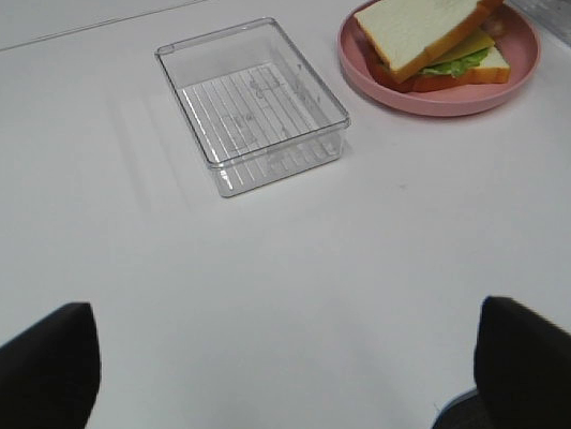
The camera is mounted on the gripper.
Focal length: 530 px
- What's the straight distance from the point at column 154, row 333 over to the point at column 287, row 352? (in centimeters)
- 10.0 cm
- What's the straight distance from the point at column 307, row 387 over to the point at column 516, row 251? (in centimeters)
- 19.9 cm
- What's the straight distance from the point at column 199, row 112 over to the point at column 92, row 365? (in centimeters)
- 45.8 cm
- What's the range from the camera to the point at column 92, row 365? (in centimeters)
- 11.8 cm
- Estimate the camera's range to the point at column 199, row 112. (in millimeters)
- 551 mm
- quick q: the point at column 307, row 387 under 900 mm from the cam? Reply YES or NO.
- YES
